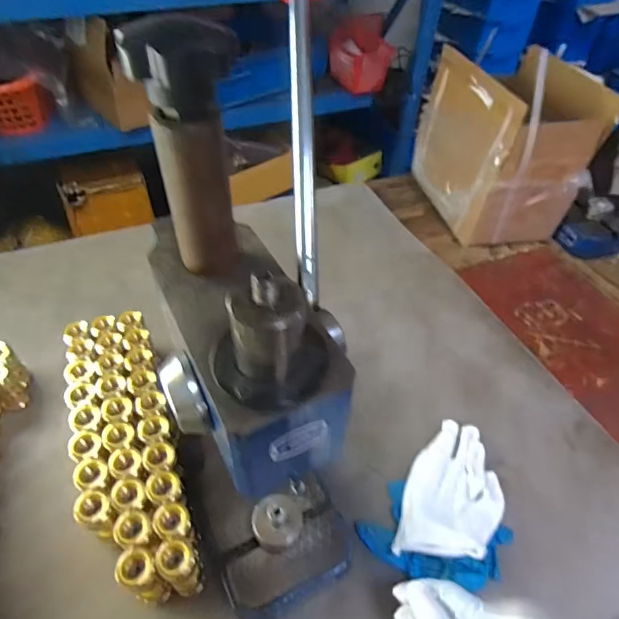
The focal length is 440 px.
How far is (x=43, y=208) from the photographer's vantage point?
139.9 centimetres

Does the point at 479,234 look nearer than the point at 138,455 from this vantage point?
No

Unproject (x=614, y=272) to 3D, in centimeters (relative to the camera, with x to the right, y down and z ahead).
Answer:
(52.7, -6.0, 77.7)

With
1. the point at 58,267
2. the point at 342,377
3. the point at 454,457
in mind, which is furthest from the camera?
the point at 58,267

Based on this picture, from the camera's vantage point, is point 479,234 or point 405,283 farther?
point 479,234

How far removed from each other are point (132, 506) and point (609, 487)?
509 millimetres

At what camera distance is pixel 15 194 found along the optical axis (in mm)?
1380

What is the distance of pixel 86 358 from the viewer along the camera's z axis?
490 mm

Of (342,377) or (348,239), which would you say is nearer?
(342,377)

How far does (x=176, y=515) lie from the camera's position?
38.4 cm

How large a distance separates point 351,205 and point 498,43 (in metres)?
1.255

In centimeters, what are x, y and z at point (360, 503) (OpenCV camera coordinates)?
(5.4, 20.9, 45.7)

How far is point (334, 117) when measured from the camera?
1.722m

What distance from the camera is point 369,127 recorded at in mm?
1717

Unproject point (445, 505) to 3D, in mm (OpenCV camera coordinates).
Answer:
(142, 206, 447)

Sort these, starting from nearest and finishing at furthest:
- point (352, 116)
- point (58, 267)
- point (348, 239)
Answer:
point (58, 267) → point (348, 239) → point (352, 116)

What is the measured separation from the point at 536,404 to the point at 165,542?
1.514 feet

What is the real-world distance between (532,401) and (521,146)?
1.256ft

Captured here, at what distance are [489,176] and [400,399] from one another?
0.399 m

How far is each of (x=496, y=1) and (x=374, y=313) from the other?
1.477 meters

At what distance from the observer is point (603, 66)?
6.056ft

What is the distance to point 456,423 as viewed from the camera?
52.6 centimetres

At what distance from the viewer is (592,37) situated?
1.824m
